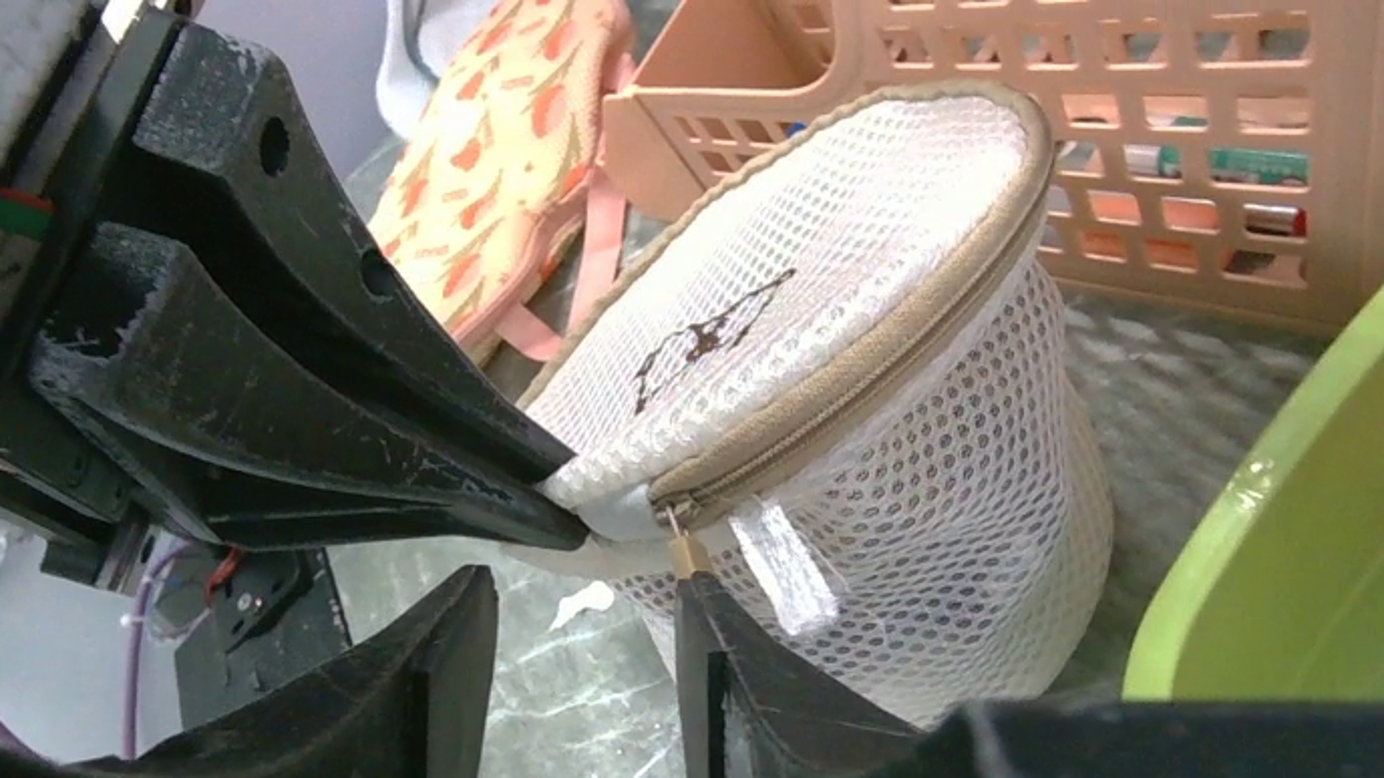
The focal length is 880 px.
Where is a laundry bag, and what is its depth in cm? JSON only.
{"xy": [813, 407], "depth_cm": 15.4}
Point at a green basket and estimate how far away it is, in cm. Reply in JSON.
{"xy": [1304, 602], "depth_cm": 19.2}
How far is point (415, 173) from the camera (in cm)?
52.1
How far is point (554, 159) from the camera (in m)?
0.475
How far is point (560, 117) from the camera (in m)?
0.472
